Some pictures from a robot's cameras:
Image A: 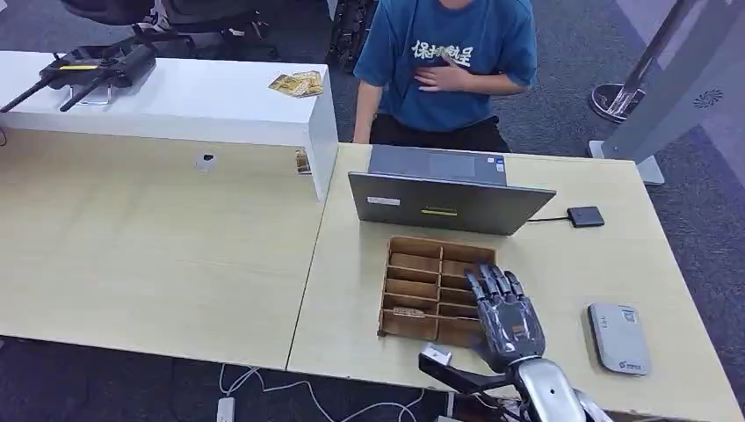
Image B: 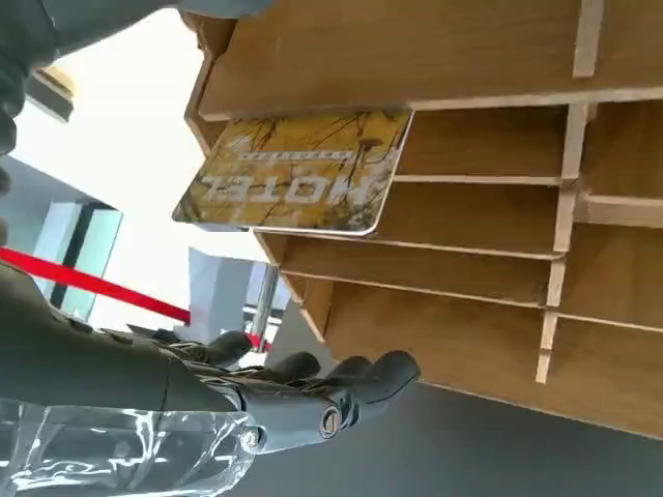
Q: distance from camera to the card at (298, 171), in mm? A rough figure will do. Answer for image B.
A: About 107 mm
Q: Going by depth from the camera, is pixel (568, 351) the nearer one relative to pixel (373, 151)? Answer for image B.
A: No
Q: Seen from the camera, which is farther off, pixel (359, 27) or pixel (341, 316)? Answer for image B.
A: Pixel (341, 316)
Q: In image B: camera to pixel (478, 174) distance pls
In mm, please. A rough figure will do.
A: About 119 mm
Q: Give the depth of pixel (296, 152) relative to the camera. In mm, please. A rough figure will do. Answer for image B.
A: About 112 mm
